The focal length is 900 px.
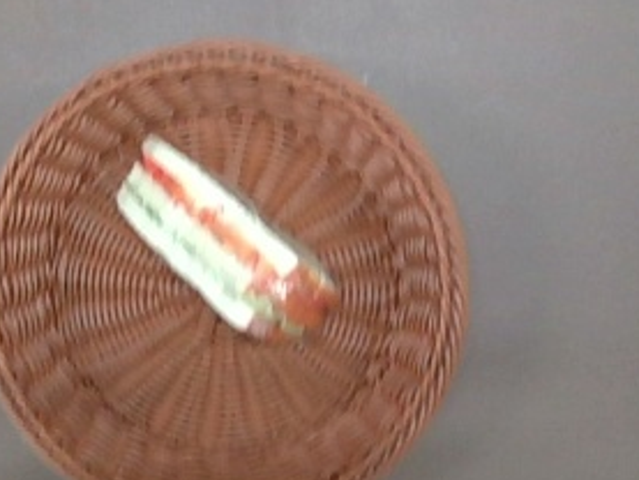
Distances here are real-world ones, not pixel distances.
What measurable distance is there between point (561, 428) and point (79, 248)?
339mm

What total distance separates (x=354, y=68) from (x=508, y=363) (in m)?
0.217

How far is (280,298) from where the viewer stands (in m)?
0.454

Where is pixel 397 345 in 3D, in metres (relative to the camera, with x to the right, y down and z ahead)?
(0.049, 0.067, 0.566)

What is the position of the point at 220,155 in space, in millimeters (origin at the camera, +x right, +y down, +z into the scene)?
(-63, -52, 564)

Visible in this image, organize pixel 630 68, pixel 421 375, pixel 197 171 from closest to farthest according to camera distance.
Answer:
1. pixel 197 171
2. pixel 421 375
3. pixel 630 68

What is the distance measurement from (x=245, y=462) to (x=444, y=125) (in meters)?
0.252

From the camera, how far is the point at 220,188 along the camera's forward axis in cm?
49.6

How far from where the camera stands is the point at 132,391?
57.3cm

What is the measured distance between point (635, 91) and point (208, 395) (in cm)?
33.5

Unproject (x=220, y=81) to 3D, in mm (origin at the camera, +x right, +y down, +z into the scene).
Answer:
(-59, -92, 533)

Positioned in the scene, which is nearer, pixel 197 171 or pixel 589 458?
pixel 197 171

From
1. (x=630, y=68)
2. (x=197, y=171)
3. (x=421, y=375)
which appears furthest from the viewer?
(x=630, y=68)

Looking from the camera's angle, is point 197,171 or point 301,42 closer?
point 197,171

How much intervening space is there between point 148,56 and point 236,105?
6.5 centimetres

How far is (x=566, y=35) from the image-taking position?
1.911 ft

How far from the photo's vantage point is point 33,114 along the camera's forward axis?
57.1 centimetres

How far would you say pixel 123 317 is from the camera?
570 mm

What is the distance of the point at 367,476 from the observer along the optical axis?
0.537 meters

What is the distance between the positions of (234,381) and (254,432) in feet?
0.120

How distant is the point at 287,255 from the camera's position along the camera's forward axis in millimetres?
458

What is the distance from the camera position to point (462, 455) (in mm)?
598

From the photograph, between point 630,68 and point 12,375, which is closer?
point 12,375
